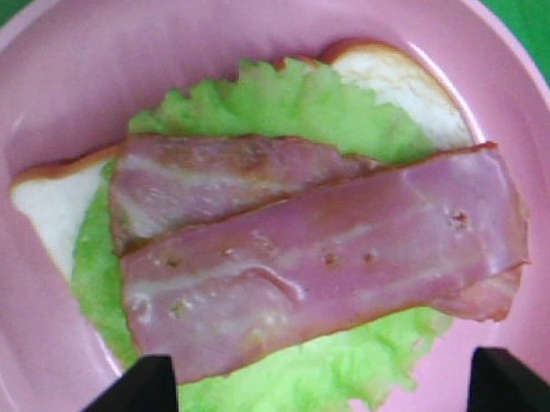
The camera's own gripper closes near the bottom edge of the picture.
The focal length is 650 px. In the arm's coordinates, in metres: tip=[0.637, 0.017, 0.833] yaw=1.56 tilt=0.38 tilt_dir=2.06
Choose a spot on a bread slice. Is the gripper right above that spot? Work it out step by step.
Bread slice: pixel (54, 193)
Going straight down, the gripper lands at: (235, 294)
Offset right in the image ≈ -0.046 m
Offset up in the image ≈ 0.030 m
Image right, in the arm's axes = (cos(yaw), sin(yaw)) = (cos(1.56), sin(1.56)) = (0.011, 1.000)
Image up, in the arm's axes = (-sin(yaw), cos(yaw)) = (-1.000, 0.011)
Move = offset right * image right + offset up * image up = -0.046 * (0.011, 1.000) + 0.030 * (-1.000, 0.011) = (-0.031, -0.046) m
Goal = tip + move = (0.637, 0.017) + (-0.031, -0.046) = (0.606, -0.029) m
Length of the move = sqrt((-0.031)^2 + (-0.046)^2) = 0.055 m
Lined up (within 0.02 m)? 0.055 >= 0.02, so no
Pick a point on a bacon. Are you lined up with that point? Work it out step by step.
Bacon: pixel (335, 256)
Going straight down, the gripper lands at: (235, 294)
Offset right in the image ≈ 0.030 m
Offset up in the image ≈ 0.010 m
Image right, in the arm's axes = (cos(yaw), sin(yaw)) = (cos(1.56), sin(1.56)) = (0.011, 1.000)
Image up, in the arm's axes = (-sin(yaw), cos(yaw)) = (-1.000, 0.011)
Move = offset right * image right + offset up * image up = 0.030 * (0.011, 1.000) + 0.010 * (-1.000, 0.011) = (-0.010, 0.030) m
Goal = tip + move = (0.637, 0.017) + (-0.010, 0.030) = (0.627, 0.047) m
Length of the move = sqrt((-0.010)^2 + 0.030^2) = 0.032 m
Lined up (within 0.02 m)? 0.032 >= 0.02, so no
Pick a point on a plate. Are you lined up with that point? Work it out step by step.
Plate: pixel (1, 357)
Going straight down, the gripper lands at: (235, 294)
Offset right in the image ≈ -0.063 m
Offset up in the image ≈ -0.020 m
Image right, in the arm's axes = (cos(yaw), sin(yaw)) = (cos(1.56), sin(1.56)) = (0.011, 1.000)
Image up, in the arm's axes = (-sin(yaw), cos(yaw)) = (-1.000, 0.011)
Move = offset right * image right + offset up * image up = -0.063 * (0.011, 1.000) + (-0.020) * (-1.000, 0.011) = (0.019, -0.063) m
Goal = tip + move = (0.637, 0.017) + (0.019, -0.063) = (0.656, -0.046) m
Length of the move = sqrt(0.019^2 + (-0.063)^2) = 0.066 m
Lined up (within 0.02 m)? 0.066 >= 0.02, so no
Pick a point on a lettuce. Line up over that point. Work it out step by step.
Lettuce: pixel (256, 410)
Going straight down, the gripper lands at: (235, 294)
Offset right in the image ≈ 0.008 m
Offset up in the image ≈ -0.038 m
Image right, in the arm's axes = (cos(yaw), sin(yaw)) = (cos(1.56), sin(1.56)) = (0.011, 1.000)
Image up, in the arm's axes = (-sin(yaw), cos(yaw)) = (-1.000, 0.011)
Move = offset right * image right + offset up * image up = 0.008 * (0.011, 1.000) + (-0.038) * (-1.000, 0.011) = (0.038, 0.008) m
Goal = tip + move = (0.637, 0.017) + (0.038, 0.008) = (0.675, 0.025) m
Length of the move = sqrt(0.038^2 + 0.008^2) = 0.039 m
Lined up already (within 0.02 m)? 0.039 >= 0.02, so no
